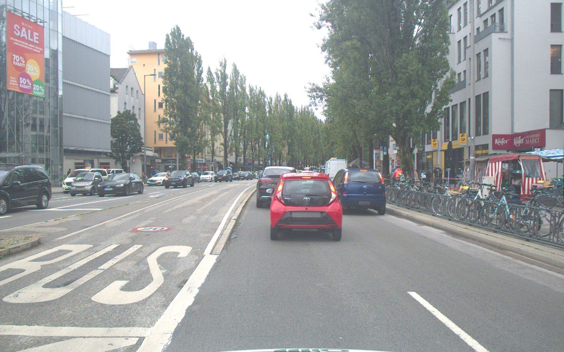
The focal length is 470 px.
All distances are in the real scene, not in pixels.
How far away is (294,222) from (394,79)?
1085 inches

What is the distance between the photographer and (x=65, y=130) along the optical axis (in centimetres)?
5899

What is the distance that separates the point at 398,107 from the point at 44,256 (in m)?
29.6

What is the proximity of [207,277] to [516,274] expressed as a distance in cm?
467

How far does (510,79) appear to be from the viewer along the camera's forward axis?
132 feet

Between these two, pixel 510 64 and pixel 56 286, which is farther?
pixel 510 64

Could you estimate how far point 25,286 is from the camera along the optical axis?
619cm

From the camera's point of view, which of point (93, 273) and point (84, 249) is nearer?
point (93, 273)

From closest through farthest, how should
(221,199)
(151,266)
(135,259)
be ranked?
(151,266), (135,259), (221,199)

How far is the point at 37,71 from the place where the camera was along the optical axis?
152 feet

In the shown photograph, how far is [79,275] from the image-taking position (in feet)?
22.4

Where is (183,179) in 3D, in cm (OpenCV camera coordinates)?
(-941, 60, 4322)

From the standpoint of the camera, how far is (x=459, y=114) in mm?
47745

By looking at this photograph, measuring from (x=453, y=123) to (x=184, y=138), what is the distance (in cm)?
4598

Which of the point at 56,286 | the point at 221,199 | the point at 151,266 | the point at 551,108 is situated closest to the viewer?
the point at 56,286

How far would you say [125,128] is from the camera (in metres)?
75.6

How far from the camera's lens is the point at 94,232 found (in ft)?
36.9

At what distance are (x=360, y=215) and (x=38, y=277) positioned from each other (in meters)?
11.8

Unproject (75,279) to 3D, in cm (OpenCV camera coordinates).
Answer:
(-295, 142, 662)

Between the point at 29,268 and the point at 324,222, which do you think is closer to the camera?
the point at 29,268

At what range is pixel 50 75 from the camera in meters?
48.3

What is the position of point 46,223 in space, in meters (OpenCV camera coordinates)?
(-6.65, 1.33, 13.16)

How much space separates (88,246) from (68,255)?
3.08ft
